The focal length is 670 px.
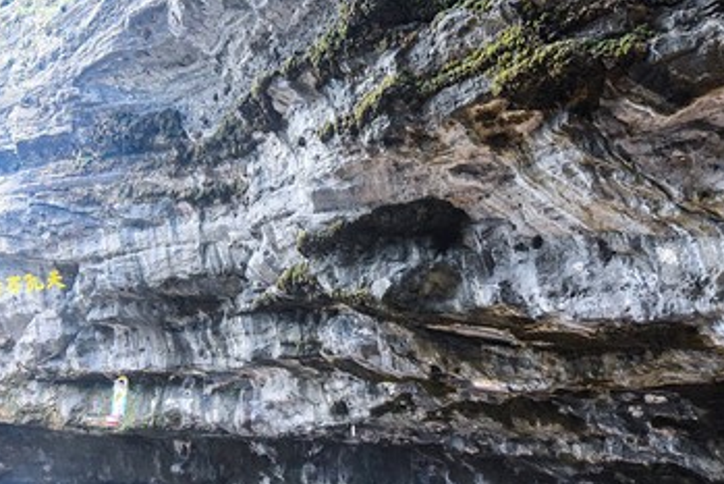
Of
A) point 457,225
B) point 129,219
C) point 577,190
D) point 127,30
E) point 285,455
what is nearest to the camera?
point 577,190

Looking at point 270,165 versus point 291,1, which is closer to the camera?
point 291,1

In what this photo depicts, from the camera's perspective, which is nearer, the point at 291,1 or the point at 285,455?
the point at 291,1

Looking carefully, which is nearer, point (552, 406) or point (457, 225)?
point (457, 225)

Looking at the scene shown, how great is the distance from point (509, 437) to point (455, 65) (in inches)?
378

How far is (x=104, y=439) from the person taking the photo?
2064 cm

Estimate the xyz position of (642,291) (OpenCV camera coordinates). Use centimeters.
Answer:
(387, 67, 950)

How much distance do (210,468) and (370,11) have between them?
51.0 feet

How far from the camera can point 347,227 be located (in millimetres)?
11266

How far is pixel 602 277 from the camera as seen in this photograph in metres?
9.79

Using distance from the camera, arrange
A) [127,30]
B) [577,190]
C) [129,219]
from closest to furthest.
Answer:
[577,190], [127,30], [129,219]

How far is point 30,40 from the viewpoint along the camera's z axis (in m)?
18.3

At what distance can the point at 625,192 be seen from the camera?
8655mm

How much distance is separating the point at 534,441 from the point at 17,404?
1386 cm

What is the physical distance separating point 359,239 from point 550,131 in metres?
4.31

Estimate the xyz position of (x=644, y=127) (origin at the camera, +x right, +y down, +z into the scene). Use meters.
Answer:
(3.26, -1.34, 7.82)

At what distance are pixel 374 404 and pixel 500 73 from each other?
9315mm

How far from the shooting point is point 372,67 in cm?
947

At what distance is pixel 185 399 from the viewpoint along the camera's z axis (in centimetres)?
1766

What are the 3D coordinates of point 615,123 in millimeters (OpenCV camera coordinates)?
(2944, -1394, 7869)

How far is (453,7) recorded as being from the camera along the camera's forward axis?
336 inches

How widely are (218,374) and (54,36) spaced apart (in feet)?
30.6

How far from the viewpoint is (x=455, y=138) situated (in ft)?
29.5
